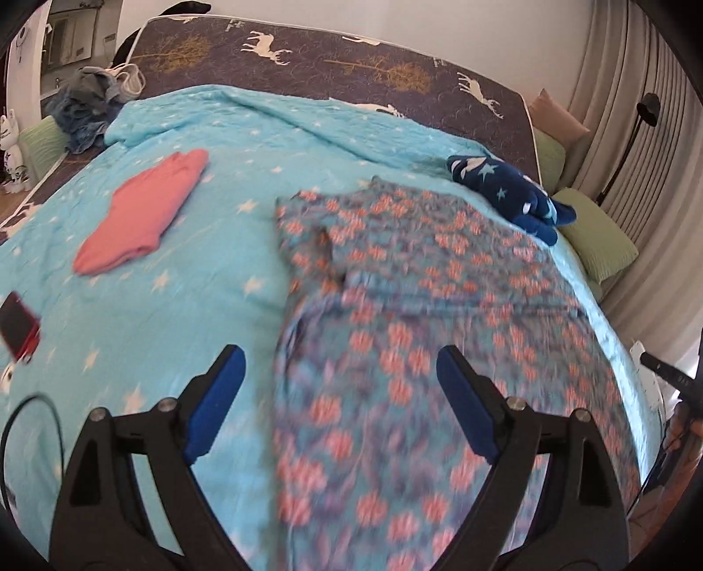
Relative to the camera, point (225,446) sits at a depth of 13 cm.
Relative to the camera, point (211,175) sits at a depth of 40 cm.
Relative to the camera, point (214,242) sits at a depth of 26 cm.
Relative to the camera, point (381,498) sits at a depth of 12 cm.
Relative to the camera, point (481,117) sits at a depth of 90 cm.
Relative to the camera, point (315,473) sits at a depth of 12 cm.
